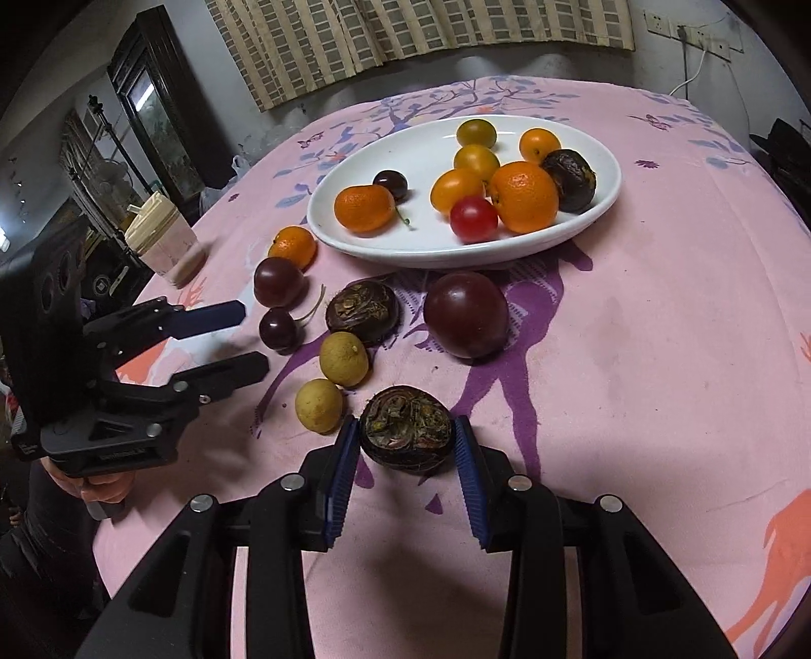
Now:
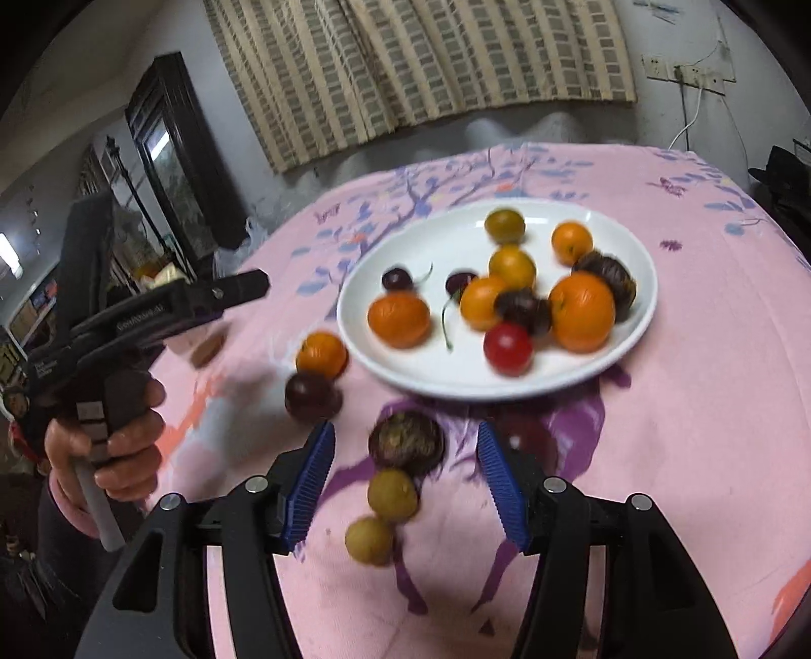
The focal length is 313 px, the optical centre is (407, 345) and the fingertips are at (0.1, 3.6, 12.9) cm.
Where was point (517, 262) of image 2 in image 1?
[480, 157]
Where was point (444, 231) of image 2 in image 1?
[418, 140]
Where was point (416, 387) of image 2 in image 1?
[374, 254]
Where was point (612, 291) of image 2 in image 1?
[569, 177]
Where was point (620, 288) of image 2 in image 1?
[578, 176]
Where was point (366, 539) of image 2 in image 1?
[314, 399]
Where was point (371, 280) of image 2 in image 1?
[344, 183]
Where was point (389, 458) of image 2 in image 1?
[343, 321]
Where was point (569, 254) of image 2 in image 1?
[536, 156]
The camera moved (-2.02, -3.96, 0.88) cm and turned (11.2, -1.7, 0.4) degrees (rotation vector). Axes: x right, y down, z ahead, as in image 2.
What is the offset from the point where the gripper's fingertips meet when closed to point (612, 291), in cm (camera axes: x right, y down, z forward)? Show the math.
Match in image 1: (569, 177)
Lens distortion: too large to triangulate
Depth by eye ≈ 15.9 cm
Right of the camera ≈ 12.5 cm
Down from the camera ≈ -3.3 cm
From the fingertips = (right, down, depth) - fingertips = (12.5, -3.3, 15.9) - (0.1, 3.6, 12.9) = (12.4, -6.9, 3.0) cm
Between the fingers? no
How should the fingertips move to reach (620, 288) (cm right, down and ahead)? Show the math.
Match in image 1: (578, 176)
Lens distortion: too large to triangulate
Depth by eye ≈ 15.6 cm
Right of the camera ≈ 13.0 cm
Down from the camera ≈ -3.5 cm
From the fingertips = (right, down, depth) - fingertips = (13.0, -3.5, 15.6) - (0.1, 3.6, 12.9) = (12.9, -7.1, 2.7) cm
Between the fingers? no
